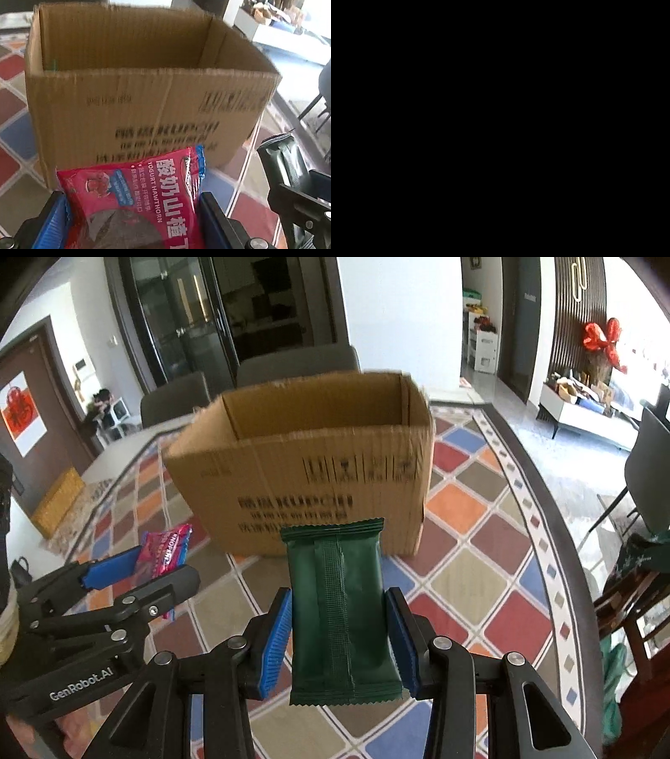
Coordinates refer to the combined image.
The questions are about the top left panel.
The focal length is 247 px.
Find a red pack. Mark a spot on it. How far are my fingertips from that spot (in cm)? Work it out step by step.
Where the fingertips would meet: pixel (131, 197), depth ≈ 13.1 cm
Red pack: pixel (135, 209), depth ≈ 10.9 cm
Ahead = object depth - fingertip depth = 10.9 - 13.1 = -2.2 cm
Right of the fingertips ≈ 0.2 cm
Down from the fingertips ≈ 0.0 cm
Total distance = √(ahead² + right² + down²) = √((-2.2)² + 0.2² + 0.0²) = 2.2 cm
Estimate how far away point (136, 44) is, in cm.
29.9
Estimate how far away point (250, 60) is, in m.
0.249
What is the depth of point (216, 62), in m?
0.310
